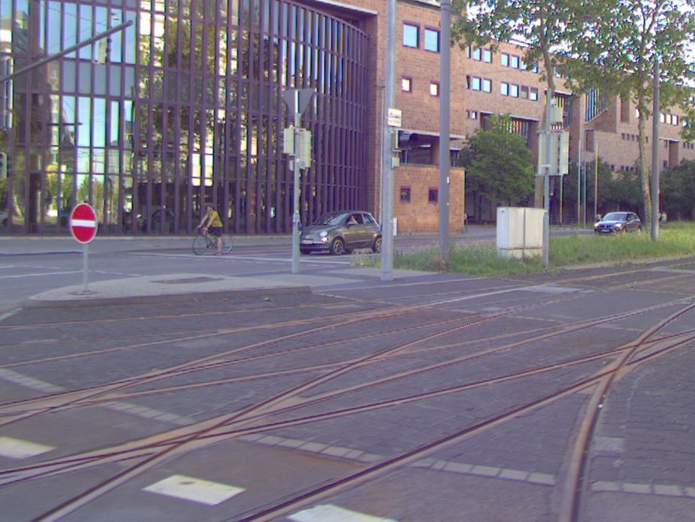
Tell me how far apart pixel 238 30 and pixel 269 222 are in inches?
360

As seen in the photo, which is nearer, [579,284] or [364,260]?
[579,284]

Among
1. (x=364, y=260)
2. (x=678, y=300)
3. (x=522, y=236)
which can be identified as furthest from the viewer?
(x=522, y=236)

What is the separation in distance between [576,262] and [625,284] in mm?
5274

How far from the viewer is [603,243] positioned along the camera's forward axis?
77.7 ft

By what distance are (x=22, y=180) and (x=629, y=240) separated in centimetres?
2764

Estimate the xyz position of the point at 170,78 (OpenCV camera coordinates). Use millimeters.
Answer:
(-7956, -7965, 35447)

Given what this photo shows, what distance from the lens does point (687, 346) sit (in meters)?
7.26

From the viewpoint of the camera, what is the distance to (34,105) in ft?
109

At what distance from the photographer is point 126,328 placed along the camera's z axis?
29.2ft

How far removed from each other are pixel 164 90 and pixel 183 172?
3.63 meters

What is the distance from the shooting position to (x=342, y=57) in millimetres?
44115

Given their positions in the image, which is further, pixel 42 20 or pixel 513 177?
pixel 513 177

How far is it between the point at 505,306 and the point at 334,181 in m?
33.7

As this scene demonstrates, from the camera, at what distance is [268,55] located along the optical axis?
127 feet

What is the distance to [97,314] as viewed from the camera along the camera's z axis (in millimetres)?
9886

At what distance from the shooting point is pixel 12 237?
3203 centimetres

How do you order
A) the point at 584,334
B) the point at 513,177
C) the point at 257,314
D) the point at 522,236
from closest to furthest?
the point at 584,334 → the point at 257,314 → the point at 522,236 → the point at 513,177

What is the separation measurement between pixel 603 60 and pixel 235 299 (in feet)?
76.6

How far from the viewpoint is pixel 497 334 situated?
8.18 m

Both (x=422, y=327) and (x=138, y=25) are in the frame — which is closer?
(x=422, y=327)

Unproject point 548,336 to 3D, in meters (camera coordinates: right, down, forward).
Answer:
(2.12, 0.76, 8.01)

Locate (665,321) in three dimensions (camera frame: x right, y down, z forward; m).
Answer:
(3.83, 0.70, 9.05)
